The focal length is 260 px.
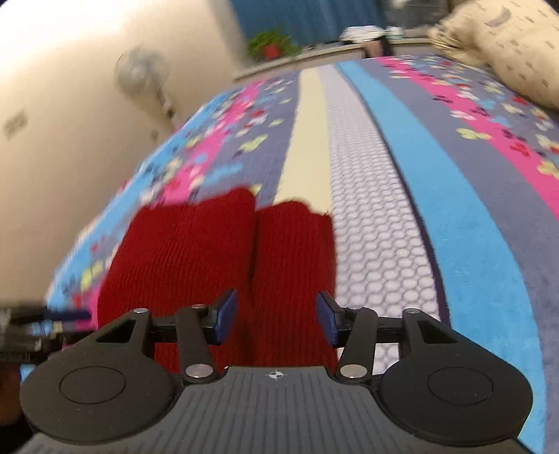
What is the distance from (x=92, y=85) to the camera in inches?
50.87

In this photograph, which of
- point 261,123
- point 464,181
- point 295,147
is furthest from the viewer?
point 261,123

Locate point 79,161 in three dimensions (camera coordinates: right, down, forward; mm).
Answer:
(-1250, -460, 1272)

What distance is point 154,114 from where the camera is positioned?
1.93m

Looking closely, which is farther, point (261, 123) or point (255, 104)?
point (255, 104)

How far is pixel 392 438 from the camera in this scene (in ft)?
0.11

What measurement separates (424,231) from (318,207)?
15.1 cm

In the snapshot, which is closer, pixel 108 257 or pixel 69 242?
pixel 108 257

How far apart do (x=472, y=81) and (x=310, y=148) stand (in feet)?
2.50

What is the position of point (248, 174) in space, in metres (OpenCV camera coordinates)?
(-0.056, -0.120, 0.516)

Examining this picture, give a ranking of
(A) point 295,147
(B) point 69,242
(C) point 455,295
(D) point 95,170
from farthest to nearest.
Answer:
(D) point 95,170
(B) point 69,242
(A) point 295,147
(C) point 455,295

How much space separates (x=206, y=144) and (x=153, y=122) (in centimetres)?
161.3

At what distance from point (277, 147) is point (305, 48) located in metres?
1.97

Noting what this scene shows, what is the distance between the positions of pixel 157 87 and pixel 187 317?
85.24 inches

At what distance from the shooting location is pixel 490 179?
29.8 cm

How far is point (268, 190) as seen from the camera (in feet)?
1.46

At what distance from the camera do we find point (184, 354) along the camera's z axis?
2.47 inches

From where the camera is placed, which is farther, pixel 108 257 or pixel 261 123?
pixel 261 123

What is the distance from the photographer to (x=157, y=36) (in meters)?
1.54

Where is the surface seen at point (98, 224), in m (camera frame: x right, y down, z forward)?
(-0.488, -0.025, 0.598)

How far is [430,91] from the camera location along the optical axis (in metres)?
0.63

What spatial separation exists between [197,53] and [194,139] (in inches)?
55.89

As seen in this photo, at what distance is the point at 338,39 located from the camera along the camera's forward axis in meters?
1.92
